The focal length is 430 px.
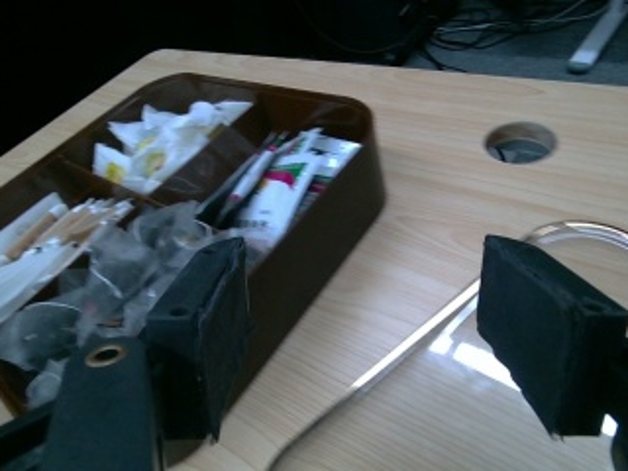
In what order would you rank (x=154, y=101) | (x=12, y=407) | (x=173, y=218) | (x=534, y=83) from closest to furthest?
1. (x=12, y=407)
2. (x=173, y=218)
3. (x=534, y=83)
4. (x=154, y=101)

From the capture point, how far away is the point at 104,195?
33.8 cm

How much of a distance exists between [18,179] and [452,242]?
13.06 inches

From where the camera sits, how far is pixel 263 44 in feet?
5.143

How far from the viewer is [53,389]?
0.668 ft

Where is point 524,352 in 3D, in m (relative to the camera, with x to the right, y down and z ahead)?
(0.040, 0.022, 0.079)

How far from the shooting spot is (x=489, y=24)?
173.0 centimetres

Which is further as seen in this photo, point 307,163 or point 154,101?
point 154,101

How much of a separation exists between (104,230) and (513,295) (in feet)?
0.861

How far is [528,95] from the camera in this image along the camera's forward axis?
1.126 feet

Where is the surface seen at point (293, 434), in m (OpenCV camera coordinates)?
(-0.010, 0.100, 0.214)

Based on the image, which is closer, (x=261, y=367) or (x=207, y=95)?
(x=261, y=367)

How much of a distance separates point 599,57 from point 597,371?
68.45 inches

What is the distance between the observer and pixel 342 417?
0.214 m

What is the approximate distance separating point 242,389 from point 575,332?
0.199 metres

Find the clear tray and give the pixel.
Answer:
(599,240)

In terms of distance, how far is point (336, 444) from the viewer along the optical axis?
206 mm

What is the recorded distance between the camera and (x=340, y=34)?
61.51 inches
